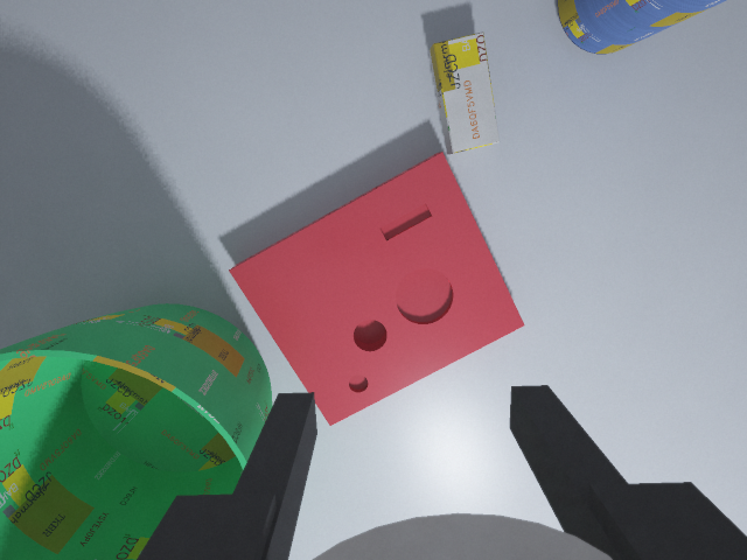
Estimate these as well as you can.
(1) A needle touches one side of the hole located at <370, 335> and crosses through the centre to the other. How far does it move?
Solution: ~27 mm.
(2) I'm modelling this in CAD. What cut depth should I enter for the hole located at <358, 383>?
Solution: ~5 mm.
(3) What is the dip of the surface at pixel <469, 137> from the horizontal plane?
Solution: ~0°.
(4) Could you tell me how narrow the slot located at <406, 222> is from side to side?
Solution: ~11 mm.
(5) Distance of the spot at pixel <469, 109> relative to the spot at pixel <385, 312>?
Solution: ~163 mm.
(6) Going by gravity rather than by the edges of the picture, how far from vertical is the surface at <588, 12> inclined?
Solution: ~0°.
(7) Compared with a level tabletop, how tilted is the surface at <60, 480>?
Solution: ~81°.
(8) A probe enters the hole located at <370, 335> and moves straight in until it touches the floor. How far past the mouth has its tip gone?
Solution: ~17 mm.
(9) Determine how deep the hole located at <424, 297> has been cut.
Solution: ~6 mm.
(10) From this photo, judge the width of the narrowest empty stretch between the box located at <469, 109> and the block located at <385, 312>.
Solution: ~7 mm.
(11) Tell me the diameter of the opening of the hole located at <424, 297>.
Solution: ~46 mm.
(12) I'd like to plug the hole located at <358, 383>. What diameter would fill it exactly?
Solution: ~16 mm.
